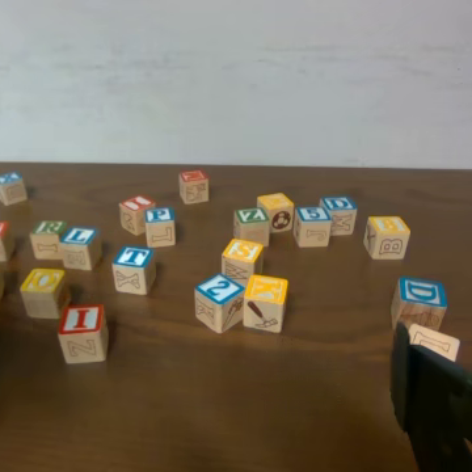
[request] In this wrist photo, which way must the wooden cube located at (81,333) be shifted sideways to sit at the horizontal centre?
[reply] right
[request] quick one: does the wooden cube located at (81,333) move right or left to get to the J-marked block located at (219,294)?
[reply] right
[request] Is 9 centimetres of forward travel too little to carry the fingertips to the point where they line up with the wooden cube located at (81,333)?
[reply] yep
